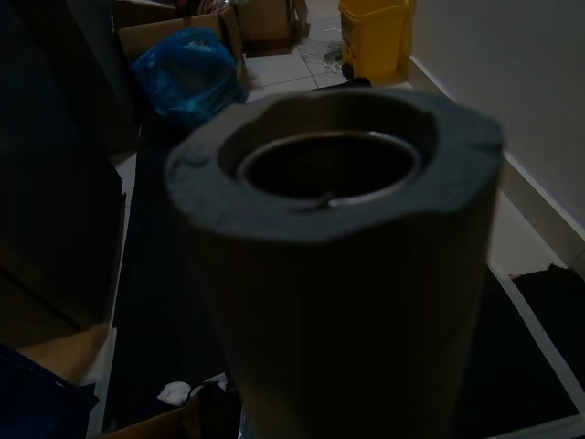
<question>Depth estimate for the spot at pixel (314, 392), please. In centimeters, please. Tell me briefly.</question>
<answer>The spot at pixel (314, 392) lies at roughly 7.0 centimeters from the camera.</answer>
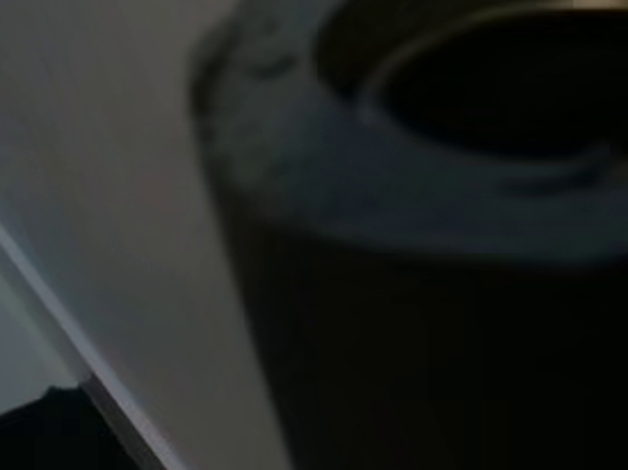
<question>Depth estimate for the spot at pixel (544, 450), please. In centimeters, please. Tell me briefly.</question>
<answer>The spot at pixel (544, 450) lies at roughly 6.2 centimeters from the camera.</answer>
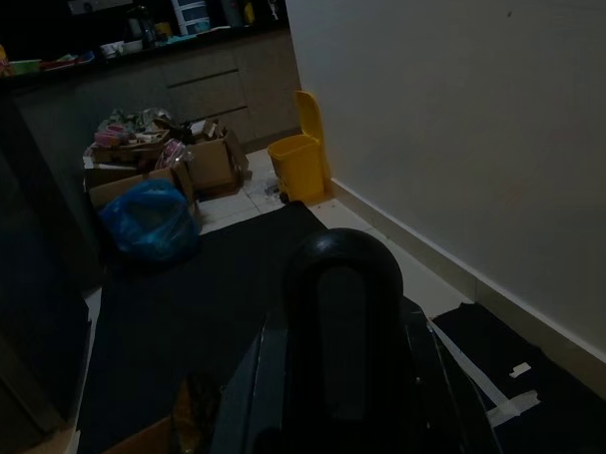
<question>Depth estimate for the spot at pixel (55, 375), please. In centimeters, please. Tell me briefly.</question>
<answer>The spot at pixel (55, 375) lies at roughly 95.4 centimeters from the camera.</answer>
